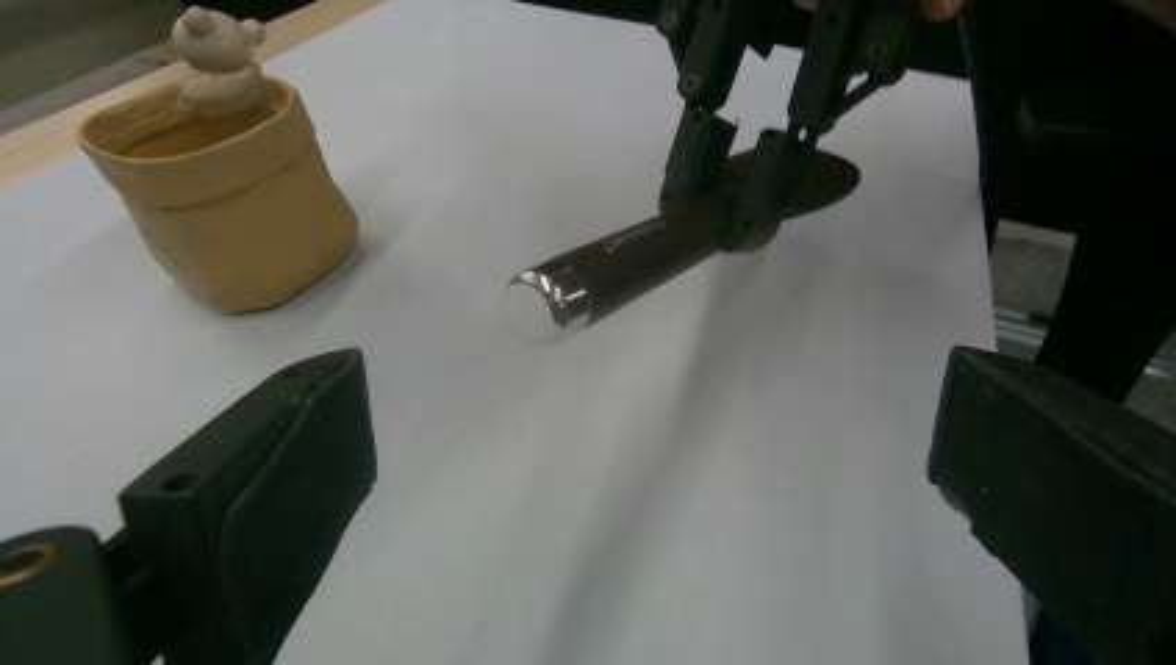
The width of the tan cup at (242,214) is 0.08 metres.
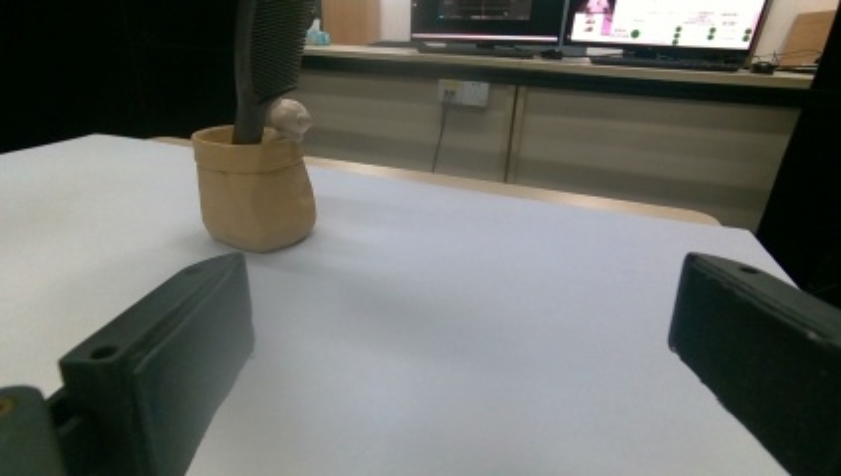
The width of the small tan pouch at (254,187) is 0.07 metres.
